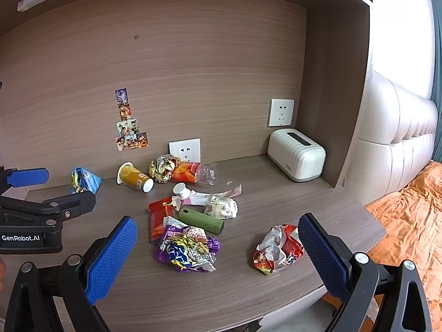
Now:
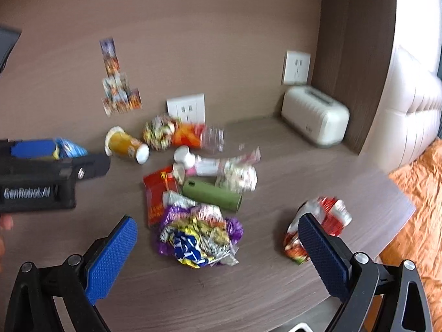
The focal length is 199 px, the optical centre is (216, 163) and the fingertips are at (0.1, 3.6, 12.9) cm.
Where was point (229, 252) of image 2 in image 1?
[208, 260]
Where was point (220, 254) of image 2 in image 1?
[201, 260]
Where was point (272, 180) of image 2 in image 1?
[251, 210]
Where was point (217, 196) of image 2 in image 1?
[204, 221]
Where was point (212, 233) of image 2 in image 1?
[196, 245]
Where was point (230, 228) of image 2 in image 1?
[210, 243]
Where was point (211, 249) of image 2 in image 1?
[195, 256]
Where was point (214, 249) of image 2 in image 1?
[197, 257]
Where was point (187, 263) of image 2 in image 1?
[177, 264]
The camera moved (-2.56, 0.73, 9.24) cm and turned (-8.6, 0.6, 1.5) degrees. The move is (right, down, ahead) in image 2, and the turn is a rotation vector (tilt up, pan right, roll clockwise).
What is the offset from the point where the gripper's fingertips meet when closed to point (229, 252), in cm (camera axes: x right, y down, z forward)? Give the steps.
Same point in image 1: (208, 260)
Lens distortion: too large to triangulate
Depth ~ 19.6 cm
Right of the camera ~ 1.4 cm
Down from the camera ~ 9.5 cm
Offset = (right, down, depth) - fingertips = (1.4, 9.5, 19.6) - (0.1, 3.6, 12.9) = (1.3, 5.9, 6.7) cm
Between the fingers? no
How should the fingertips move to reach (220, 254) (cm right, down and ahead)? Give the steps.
Same point in image 1: (201, 260)
Lens distortion: too large to triangulate
Depth ~ 19.0 cm
Right of the camera ~ 0.4 cm
Down from the camera ~ 9.4 cm
Offset = (right, down, depth) - fingertips = (0.4, 9.4, 19.0) - (0.1, 3.6, 12.9) = (0.3, 5.8, 6.1) cm
Between the fingers? no
